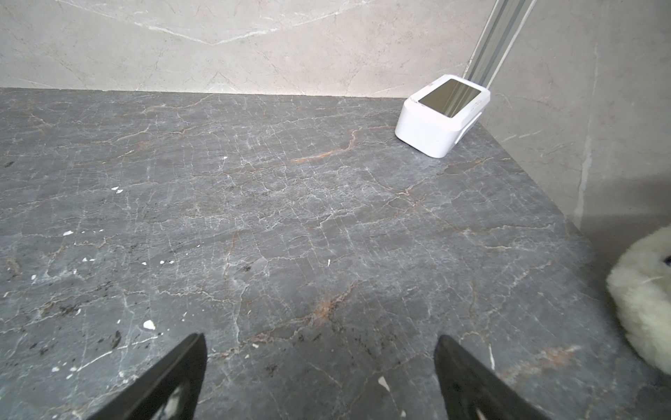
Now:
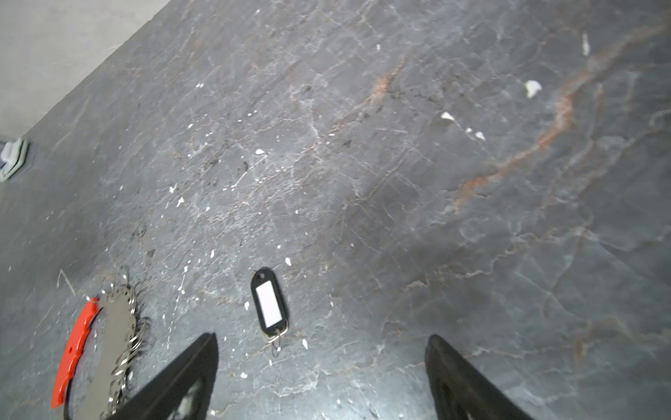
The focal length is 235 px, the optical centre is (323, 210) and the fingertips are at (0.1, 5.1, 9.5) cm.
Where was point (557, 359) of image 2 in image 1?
out of view
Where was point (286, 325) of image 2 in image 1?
out of view
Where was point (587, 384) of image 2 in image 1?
out of view
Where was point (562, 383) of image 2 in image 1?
out of view
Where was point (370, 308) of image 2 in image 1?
out of view
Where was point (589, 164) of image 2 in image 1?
out of view
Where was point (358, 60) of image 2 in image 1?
[307, 265]
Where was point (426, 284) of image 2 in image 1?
out of view
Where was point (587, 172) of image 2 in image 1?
out of view
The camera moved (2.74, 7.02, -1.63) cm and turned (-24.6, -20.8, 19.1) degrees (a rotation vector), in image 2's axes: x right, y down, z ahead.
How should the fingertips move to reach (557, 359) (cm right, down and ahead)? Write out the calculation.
Match in image 1: out of view, so can't triangulate
Estimated depth ≈ 11.5 cm
Right of the camera ≈ 11.5 cm
Down from the camera ≈ 6.8 cm
Offset = (right, down, depth) − fingertips = (11.5, 6.8, 11.5) − (0.1, 5.1, 9.5) = (11.4, 1.7, 2.0) cm
If I closed now, would that point be between the fingertips? no
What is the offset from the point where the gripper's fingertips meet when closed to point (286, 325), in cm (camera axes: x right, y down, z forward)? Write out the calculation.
Match in image 1: out of view, so can't triangulate
Estimated depth ≈ 17.6 cm
Right of the camera ≈ -2.7 cm
Down from the camera ≈ 8.0 cm
Offset = (right, down, depth) − fingertips = (-2.7, 8.0, 17.6) − (0.1, 5.1, 9.5) = (-2.8, 2.9, 8.1) cm
If I closed now, would that point be between the fingertips? no
